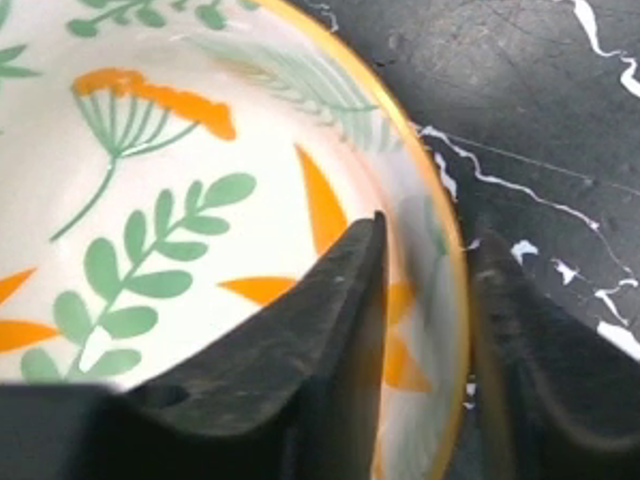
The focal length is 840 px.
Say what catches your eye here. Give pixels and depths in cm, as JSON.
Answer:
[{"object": "yellow-floral bowl", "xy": [41, 202], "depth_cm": 20.2}]

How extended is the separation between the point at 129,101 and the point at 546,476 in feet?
0.540

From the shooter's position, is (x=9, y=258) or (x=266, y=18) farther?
(x=9, y=258)

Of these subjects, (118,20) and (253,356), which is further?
(118,20)

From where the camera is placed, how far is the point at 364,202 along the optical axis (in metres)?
0.193

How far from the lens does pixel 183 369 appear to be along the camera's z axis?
0.089m

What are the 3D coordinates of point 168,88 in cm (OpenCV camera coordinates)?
(-3.4, -3.4, 19.3)

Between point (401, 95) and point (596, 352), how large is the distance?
0.399 feet

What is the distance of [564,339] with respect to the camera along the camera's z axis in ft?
0.301

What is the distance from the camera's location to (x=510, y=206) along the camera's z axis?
199 mm

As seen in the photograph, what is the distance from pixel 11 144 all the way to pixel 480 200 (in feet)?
0.348

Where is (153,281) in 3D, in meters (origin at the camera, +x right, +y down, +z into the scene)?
(-0.039, 0.009, 0.210)

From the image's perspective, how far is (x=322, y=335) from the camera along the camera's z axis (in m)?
0.096

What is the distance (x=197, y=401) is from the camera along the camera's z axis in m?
0.077

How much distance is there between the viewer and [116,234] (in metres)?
0.208

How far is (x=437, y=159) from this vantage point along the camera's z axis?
0.201 m

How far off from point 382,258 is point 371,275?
1.7 cm

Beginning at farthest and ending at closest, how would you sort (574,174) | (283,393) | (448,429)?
(574,174)
(448,429)
(283,393)
